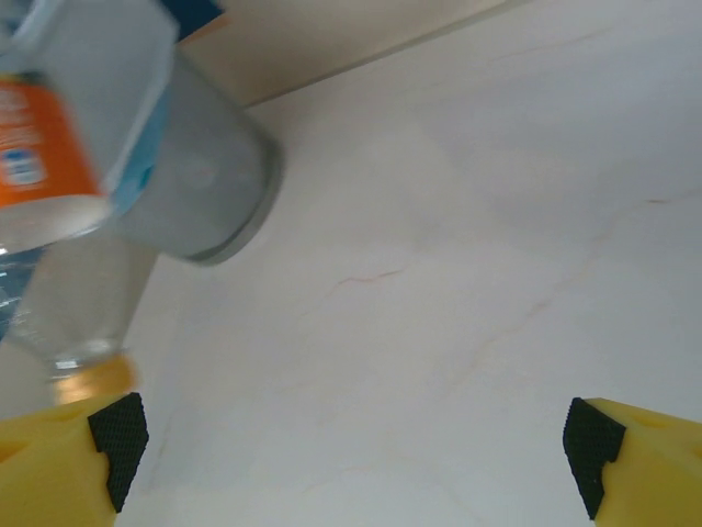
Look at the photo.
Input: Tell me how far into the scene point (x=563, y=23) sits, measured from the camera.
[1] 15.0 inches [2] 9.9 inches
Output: 1
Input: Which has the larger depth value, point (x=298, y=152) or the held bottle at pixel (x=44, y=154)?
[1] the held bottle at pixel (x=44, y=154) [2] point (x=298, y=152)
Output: 2
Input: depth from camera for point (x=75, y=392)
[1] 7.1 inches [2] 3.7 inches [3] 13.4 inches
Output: 1
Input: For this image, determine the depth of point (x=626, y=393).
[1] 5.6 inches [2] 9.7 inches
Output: 2
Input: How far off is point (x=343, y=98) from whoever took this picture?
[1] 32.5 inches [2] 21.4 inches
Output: 2
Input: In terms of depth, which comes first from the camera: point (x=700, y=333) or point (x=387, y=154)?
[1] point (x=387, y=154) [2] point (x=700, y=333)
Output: 2
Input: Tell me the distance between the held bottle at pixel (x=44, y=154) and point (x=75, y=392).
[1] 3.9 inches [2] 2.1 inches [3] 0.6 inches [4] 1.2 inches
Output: 1
